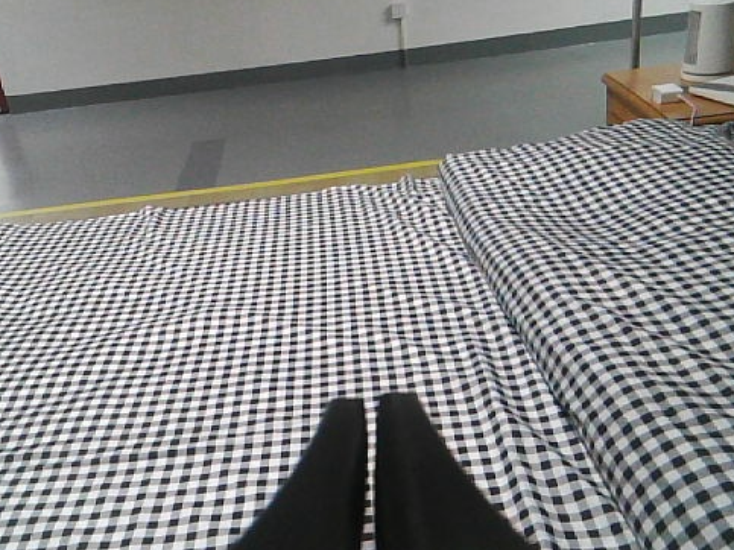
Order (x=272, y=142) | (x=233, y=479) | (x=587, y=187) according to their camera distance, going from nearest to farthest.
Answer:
(x=233, y=479) < (x=587, y=187) < (x=272, y=142)

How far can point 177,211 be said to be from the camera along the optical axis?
4.939 ft

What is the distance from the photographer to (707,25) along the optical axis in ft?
5.99

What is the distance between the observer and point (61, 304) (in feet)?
3.87

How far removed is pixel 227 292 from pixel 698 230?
2.208 ft

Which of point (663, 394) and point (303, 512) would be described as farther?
point (663, 394)

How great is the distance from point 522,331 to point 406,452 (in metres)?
0.86

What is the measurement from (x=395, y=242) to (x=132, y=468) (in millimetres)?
593

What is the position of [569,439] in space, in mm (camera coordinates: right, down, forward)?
(205, 167, 768)

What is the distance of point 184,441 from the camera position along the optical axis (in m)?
0.83

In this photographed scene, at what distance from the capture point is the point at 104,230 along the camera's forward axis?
4.786 feet

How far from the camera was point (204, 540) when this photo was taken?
702 mm

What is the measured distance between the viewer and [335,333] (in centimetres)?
100.9

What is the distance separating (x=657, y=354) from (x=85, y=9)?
456.9 cm

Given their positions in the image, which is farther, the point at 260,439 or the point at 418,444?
the point at 260,439

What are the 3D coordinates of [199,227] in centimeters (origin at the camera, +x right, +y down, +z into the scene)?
(-31.5, -9.0, 141.9)

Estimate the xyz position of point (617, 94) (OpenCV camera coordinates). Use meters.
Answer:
(0.665, -0.479, 1.993)

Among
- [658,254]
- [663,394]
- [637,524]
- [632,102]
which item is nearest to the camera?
[637,524]

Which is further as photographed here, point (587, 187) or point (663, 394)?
point (587, 187)

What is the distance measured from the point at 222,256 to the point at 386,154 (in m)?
2.06

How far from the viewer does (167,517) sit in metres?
0.73

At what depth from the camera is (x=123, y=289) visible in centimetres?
120.5

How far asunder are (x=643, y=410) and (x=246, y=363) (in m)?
0.49
